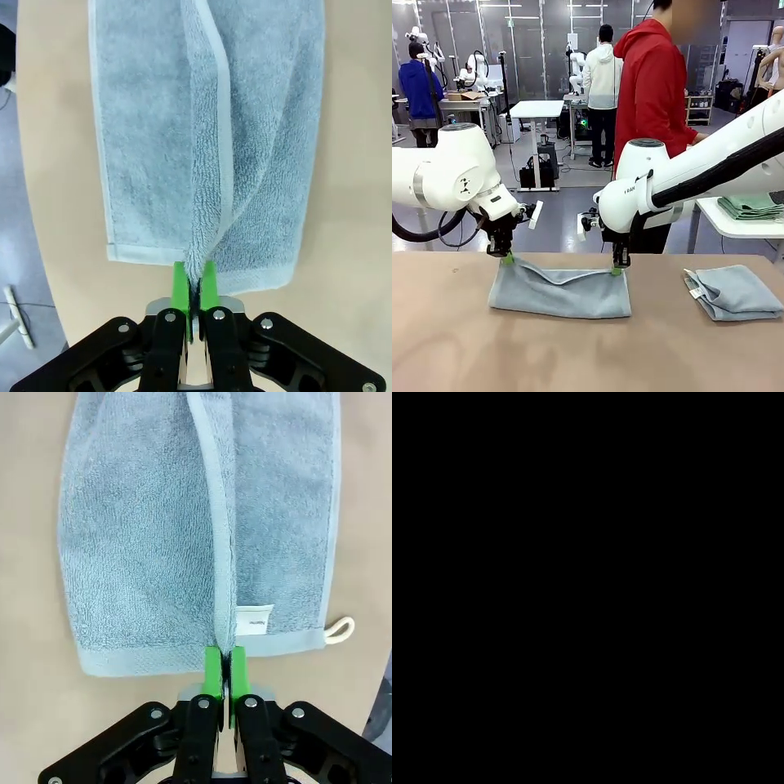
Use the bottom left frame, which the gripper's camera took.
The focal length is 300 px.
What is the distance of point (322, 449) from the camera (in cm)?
19.0

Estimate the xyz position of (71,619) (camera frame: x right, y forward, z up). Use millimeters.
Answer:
(-93, 206, -23)

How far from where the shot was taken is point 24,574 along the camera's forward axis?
0.640ft

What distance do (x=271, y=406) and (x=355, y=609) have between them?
0.592ft

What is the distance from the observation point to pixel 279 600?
21.8cm

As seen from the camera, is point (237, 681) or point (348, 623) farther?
point (348, 623)

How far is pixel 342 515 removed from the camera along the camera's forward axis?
207 millimetres

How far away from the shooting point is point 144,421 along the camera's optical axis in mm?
172

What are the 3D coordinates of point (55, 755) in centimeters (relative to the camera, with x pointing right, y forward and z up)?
(-14.6, 24.4, -16.9)

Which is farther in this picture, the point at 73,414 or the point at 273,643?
the point at 273,643

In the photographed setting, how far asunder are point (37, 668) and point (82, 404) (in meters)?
0.205

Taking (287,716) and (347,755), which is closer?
(347,755)

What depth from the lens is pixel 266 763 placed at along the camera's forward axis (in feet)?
0.251

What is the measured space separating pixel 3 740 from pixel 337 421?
1.408 feet

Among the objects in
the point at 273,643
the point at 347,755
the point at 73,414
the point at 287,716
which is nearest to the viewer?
the point at 347,755

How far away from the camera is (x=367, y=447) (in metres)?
0.193

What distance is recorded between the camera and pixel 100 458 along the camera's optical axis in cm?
17.9

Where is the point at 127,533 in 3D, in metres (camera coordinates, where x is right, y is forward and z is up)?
(-0.047, 0.194, 0.037)

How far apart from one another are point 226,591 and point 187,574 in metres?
0.061

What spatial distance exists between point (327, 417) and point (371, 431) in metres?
0.045

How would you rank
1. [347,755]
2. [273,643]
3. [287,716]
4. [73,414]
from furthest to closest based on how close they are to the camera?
[273,643], [73,414], [287,716], [347,755]

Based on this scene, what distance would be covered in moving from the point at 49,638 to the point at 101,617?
4.9cm

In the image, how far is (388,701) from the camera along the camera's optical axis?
2.897 ft
